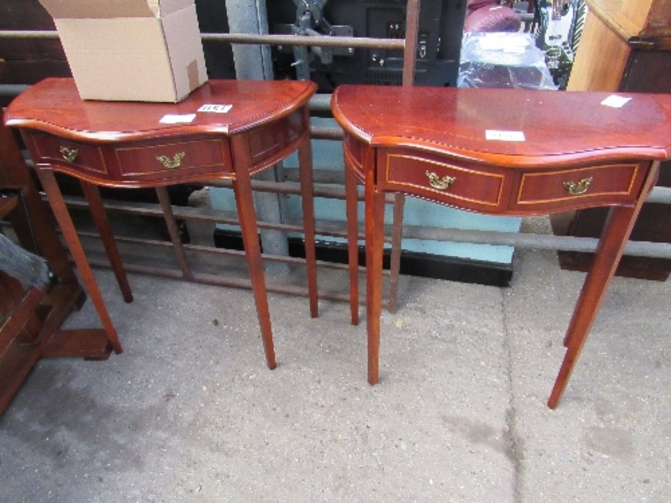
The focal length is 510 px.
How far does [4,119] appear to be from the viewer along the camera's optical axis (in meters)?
1.30

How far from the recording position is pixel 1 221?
7.71ft

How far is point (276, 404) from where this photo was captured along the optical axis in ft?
5.20

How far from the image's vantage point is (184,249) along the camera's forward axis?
200 centimetres

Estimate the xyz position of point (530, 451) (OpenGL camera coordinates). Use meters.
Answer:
(0.55, -0.56, -1.43)

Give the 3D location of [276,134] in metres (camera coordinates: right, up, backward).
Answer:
(-0.15, 0.30, -1.30)

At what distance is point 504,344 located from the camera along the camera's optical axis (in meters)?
1.76

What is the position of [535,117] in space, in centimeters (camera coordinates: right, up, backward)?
(46, 31, -116)

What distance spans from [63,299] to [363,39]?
1451 millimetres

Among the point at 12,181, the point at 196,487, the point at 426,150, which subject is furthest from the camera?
the point at 12,181

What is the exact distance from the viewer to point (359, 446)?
4.78ft

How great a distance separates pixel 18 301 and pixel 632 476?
1882 millimetres

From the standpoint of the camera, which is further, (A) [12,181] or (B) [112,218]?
(B) [112,218]

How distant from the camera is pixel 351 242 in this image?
1588 mm

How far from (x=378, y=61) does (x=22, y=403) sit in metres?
1.57

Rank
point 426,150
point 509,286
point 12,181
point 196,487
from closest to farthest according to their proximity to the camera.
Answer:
point 426,150 < point 196,487 < point 12,181 < point 509,286

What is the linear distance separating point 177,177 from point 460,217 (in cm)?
107

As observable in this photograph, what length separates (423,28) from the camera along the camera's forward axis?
4.89 feet

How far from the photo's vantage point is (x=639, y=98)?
125cm

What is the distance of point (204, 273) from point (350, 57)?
1.06m

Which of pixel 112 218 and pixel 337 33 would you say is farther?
pixel 112 218

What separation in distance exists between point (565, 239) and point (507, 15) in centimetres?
194

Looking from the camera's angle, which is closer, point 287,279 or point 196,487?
point 196,487
